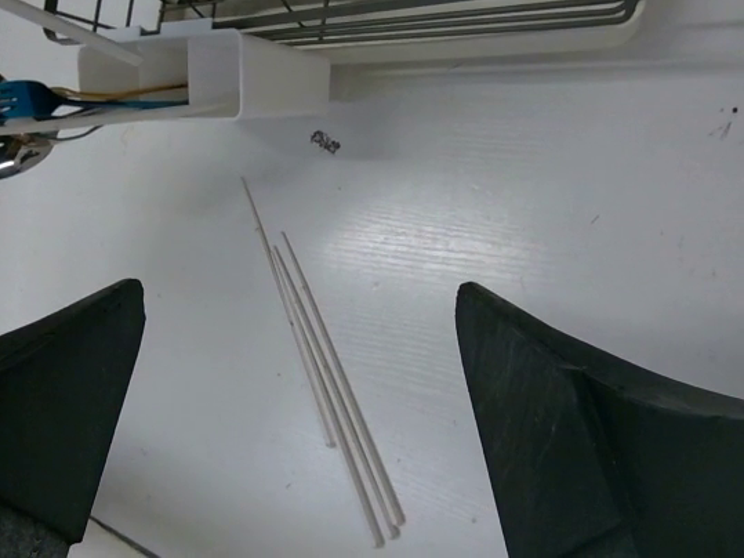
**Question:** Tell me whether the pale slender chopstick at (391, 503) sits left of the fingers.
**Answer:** no

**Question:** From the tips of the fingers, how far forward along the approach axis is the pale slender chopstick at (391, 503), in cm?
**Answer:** 1.3

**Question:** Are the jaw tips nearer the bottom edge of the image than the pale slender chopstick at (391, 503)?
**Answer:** no

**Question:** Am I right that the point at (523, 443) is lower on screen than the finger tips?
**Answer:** yes

